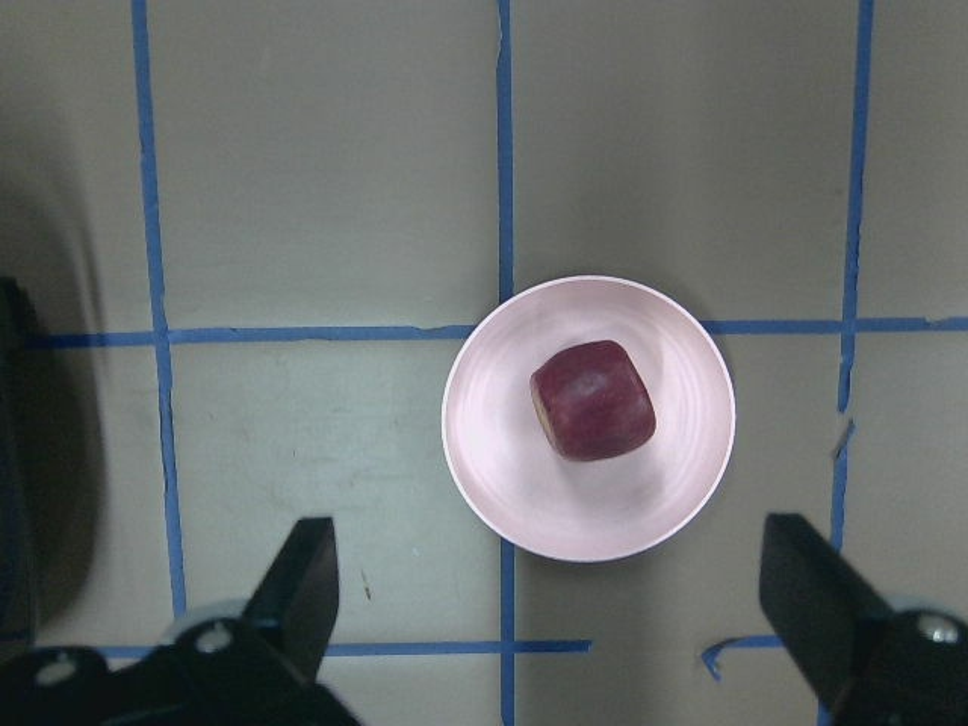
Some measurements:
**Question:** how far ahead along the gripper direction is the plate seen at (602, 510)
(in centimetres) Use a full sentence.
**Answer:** The axial distance from the jaws to the plate seen at (602, 510) is 32.3 cm.

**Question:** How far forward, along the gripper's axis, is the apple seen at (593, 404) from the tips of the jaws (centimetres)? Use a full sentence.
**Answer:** Ignoring sideways offset, the apple seen at (593, 404) is ahead of the fingertips along the gripper's axis by 25.6 cm.

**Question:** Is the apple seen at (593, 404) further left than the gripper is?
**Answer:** Nope

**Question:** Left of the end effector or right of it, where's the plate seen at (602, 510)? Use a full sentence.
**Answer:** Horizontally, the plate seen at (602, 510) is offset from the gripper to the right.

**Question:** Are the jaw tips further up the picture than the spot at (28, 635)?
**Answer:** Yep.

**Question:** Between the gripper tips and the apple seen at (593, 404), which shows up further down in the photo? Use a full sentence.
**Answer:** In the photo, the gripper tips appear further down.

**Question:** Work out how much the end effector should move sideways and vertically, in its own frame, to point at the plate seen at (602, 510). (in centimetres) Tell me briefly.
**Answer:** Move the gripper 5.7 cm right and 13.6 cm down.

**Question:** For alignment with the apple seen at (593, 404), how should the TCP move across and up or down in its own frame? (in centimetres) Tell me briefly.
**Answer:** The gripper should go 4.0 cm right and 4.0 cm down.

